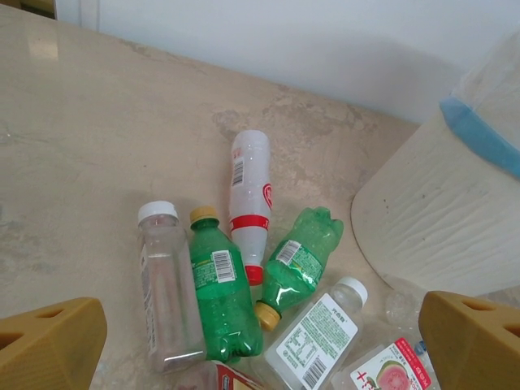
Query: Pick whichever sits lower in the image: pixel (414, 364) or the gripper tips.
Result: pixel (414, 364)
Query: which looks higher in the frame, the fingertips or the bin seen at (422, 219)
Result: the bin seen at (422, 219)
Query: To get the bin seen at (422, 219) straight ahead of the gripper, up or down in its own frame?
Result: down
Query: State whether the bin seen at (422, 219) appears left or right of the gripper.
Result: right
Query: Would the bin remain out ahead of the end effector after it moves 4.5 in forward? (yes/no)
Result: yes
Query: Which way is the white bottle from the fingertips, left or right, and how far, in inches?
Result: left: 0.5 in
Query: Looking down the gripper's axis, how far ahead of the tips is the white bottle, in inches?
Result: approximately 10.9 in
